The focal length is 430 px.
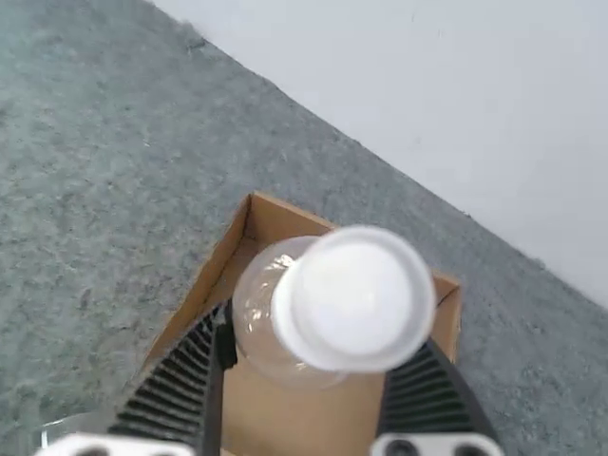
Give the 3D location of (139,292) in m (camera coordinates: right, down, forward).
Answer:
(-0.120, 0.043, 0.296)

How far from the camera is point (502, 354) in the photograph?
1.115 ft

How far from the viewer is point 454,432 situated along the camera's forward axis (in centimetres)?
8.0

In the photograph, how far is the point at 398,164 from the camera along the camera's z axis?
1.451ft

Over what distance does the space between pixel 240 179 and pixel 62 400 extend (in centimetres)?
20.5

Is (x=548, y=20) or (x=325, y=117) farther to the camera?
(x=325, y=117)

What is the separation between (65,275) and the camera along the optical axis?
0.292m

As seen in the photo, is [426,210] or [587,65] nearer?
[587,65]

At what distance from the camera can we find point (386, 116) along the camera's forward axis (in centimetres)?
42.1

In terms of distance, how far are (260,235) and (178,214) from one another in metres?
0.066

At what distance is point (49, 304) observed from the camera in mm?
284

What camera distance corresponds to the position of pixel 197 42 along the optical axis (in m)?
0.482

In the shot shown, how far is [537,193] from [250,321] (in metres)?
0.331

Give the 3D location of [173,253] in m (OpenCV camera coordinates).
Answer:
(-0.103, 0.018, 0.317)

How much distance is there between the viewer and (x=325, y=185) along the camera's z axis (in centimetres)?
39.4

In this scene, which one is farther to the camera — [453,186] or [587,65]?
[453,186]

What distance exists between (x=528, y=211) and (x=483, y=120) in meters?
0.091

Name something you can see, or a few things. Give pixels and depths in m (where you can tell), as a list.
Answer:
- open box (200, 289): 0.289 m
- bottle (265, 317)
